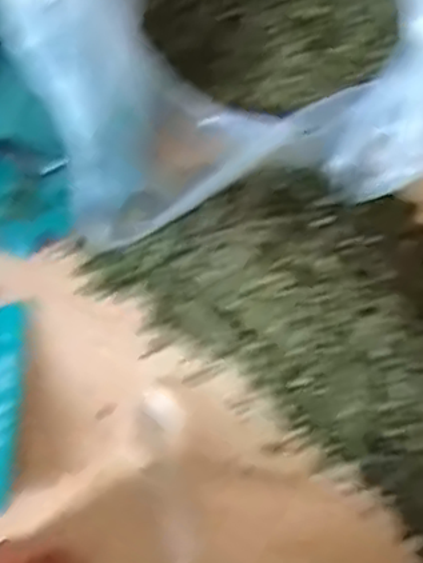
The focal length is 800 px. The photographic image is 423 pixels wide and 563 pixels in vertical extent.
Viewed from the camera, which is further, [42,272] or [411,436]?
[42,272]

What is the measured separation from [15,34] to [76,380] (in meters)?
0.220

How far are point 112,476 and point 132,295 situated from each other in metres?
0.117

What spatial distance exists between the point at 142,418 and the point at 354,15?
334 mm

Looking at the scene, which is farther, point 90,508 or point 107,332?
point 107,332

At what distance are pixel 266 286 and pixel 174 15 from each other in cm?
22.9

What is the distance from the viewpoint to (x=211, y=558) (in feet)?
1.534

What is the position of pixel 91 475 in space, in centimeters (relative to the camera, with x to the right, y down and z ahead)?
(-7.0, 11.2, 48.9)

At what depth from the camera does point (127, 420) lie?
0.504 meters

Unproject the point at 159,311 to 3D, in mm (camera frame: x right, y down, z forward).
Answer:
(-34, 19, 538)

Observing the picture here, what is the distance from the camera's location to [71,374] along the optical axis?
520 millimetres

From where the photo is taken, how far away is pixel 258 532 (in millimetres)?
472

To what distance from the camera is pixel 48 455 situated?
0.495 m

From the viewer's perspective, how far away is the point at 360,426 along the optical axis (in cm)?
48.0

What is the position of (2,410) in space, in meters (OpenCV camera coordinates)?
(-0.126, 0.076, 0.502)

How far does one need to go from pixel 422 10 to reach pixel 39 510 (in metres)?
0.367

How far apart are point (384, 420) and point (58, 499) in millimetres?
194

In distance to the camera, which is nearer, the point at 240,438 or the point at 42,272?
the point at 240,438

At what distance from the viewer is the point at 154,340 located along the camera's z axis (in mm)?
531

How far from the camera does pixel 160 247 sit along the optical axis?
0.532 metres

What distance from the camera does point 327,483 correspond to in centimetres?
49.3
